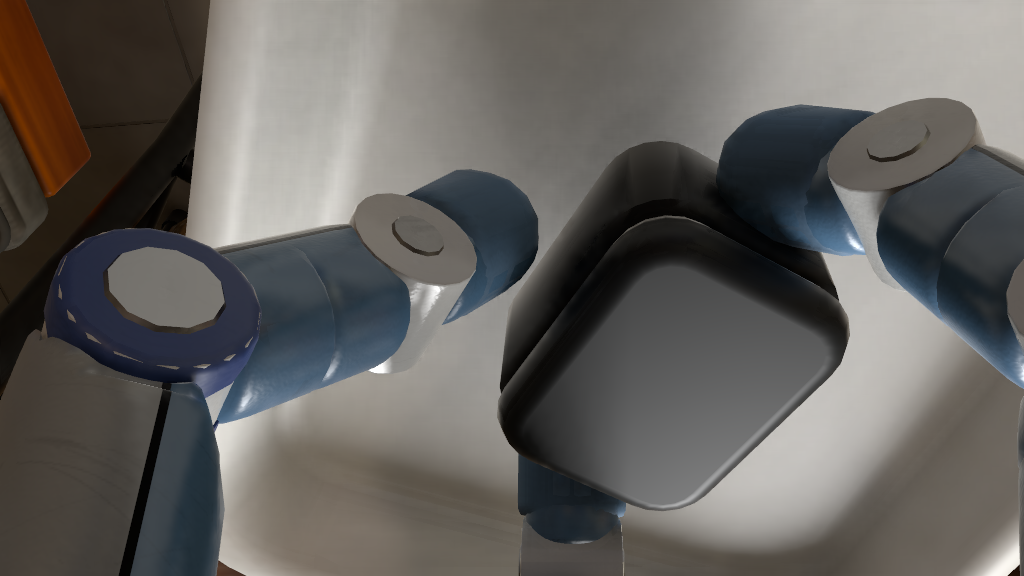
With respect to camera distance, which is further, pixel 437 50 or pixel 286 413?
pixel 286 413

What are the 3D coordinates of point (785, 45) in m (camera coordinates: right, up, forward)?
(0.043, 0.038, 0.140)

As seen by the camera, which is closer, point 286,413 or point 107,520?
point 107,520

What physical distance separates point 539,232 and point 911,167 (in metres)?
0.08

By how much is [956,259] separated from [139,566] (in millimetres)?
75

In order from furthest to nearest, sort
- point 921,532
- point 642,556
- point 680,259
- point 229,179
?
point 642,556, point 921,532, point 229,179, point 680,259

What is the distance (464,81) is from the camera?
148 mm

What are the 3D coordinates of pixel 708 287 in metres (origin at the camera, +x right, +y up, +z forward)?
(0.024, 0.000, 0.111)

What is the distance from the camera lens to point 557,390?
0.12 m

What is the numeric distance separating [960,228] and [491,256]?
0.179 ft

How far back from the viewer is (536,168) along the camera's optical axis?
0.513 feet

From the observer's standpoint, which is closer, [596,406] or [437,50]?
[596,406]

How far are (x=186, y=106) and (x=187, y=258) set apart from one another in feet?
1.82

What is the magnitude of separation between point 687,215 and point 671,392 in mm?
24

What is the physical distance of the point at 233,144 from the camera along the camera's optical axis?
5.27 inches

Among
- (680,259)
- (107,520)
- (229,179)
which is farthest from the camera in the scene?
(229,179)

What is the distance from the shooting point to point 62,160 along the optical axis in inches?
25.46

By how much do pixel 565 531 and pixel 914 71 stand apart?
91mm

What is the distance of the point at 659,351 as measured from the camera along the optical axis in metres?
0.12

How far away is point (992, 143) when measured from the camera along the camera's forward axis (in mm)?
147

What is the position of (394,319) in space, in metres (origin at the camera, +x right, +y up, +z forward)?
(-0.013, -0.004, 0.100)

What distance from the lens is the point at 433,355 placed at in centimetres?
18.3

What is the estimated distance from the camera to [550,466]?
13.3cm
